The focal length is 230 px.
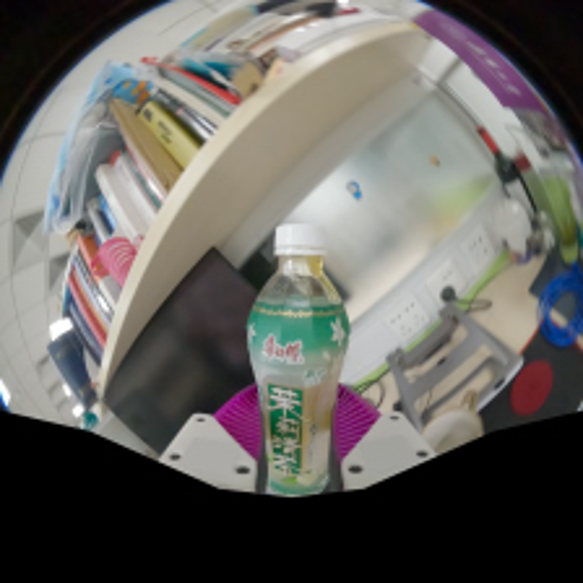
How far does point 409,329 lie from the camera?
43.4 cm

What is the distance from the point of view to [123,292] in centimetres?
26.1

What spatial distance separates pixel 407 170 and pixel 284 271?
0.423 metres

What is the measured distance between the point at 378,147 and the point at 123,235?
481 millimetres

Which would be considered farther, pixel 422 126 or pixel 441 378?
pixel 422 126

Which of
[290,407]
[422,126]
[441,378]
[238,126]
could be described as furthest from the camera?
[422,126]

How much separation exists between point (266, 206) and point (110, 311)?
1.305 ft

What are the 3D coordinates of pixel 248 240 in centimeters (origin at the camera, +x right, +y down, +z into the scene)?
(-9.0, -10.3, 45.9)

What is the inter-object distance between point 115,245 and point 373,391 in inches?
22.72

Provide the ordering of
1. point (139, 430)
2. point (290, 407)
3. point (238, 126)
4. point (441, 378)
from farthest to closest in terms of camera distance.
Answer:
1. point (139, 430)
2. point (441, 378)
3. point (238, 126)
4. point (290, 407)

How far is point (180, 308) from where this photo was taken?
41.0 cm

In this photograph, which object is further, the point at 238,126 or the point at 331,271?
the point at 331,271

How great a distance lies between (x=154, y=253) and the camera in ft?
0.782

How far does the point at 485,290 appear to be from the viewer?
0.371 metres

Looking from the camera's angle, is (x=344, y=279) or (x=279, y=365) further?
(x=344, y=279)

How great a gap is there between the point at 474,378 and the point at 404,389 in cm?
13.5

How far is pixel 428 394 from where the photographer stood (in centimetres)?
33.3

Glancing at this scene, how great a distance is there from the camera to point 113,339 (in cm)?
30.0

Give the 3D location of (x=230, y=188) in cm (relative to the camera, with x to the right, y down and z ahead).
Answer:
(-8.1, -13.4, 27.1)

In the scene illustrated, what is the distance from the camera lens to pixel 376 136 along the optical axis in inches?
13.94

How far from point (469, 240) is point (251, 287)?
0.457 metres

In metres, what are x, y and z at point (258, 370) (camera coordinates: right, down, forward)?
(-0.016, 0.038, 0.104)

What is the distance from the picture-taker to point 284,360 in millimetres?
96
